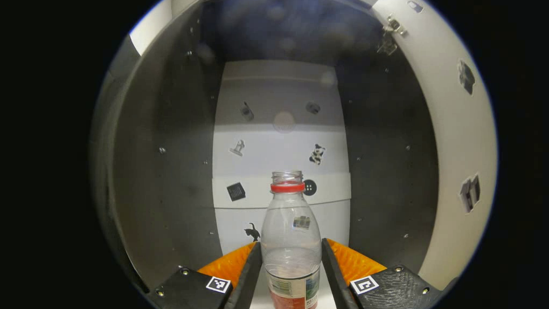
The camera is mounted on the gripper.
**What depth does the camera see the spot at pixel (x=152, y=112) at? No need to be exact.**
Approximately 16cm.

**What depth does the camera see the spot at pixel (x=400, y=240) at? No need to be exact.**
Approximately 18cm.

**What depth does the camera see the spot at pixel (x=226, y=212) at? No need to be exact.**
Approximately 37cm.

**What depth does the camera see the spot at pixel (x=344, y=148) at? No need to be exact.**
Approximately 40cm.

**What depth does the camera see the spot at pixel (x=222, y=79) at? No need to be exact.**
Approximately 42cm.

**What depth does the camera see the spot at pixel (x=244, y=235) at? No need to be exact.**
Approximately 37cm.

